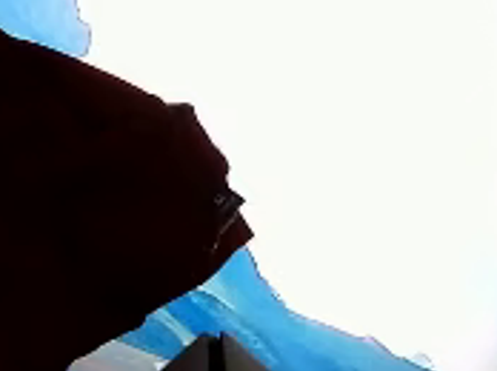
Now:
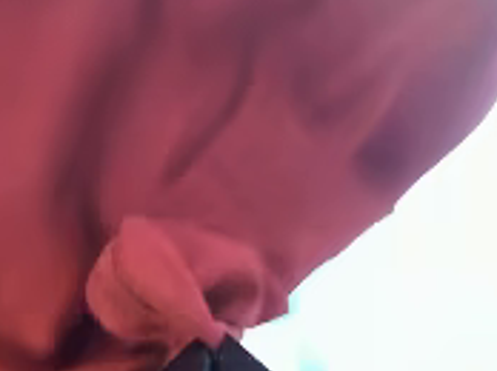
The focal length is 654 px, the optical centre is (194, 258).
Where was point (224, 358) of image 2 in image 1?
on the gripper
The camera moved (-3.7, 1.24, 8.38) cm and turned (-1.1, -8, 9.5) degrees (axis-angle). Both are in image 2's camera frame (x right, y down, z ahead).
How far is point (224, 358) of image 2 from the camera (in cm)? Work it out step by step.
Match in image 1: it moves with the camera, so can't triangulate
Depth by eye ≈ 17.3 cm
